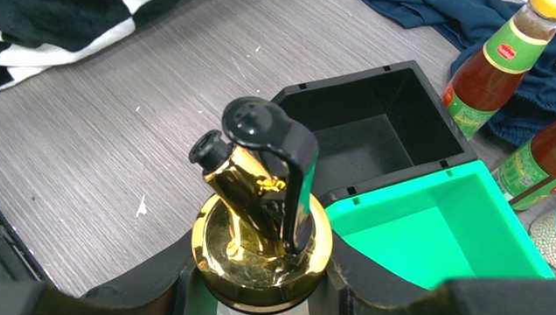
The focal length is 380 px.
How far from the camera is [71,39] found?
0.400 meters

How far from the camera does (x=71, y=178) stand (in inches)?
14.70

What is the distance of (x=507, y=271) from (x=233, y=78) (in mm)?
342

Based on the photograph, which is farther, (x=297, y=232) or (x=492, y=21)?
(x=492, y=21)

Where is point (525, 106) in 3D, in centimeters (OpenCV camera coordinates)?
(27.2, -5.6, 42.1)

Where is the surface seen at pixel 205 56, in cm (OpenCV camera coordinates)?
(-8.9, -12.4, 47.0)

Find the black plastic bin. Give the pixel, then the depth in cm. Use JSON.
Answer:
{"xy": [375, 128], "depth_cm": 43.5}

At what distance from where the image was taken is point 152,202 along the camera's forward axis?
1.212 feet

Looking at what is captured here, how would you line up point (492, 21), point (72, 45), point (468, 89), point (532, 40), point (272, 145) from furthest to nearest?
1. point (492, 21)
2. point (72, 45)
3. point (468, 89)
4. point (532, 40)
5. point (272, 145)

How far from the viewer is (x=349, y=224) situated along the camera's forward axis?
0.335 metres

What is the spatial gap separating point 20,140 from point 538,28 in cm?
48.3

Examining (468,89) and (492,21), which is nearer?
(468,89)

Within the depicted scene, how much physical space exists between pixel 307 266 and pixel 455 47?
1.678 ft

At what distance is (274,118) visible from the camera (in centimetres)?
6.9

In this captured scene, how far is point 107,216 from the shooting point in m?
0.358

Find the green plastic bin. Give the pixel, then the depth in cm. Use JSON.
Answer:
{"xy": [435, 232], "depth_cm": 37.7}

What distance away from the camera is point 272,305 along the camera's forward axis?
3.66 inches

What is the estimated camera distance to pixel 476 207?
337 millimetres

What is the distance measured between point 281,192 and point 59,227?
1.135 ft
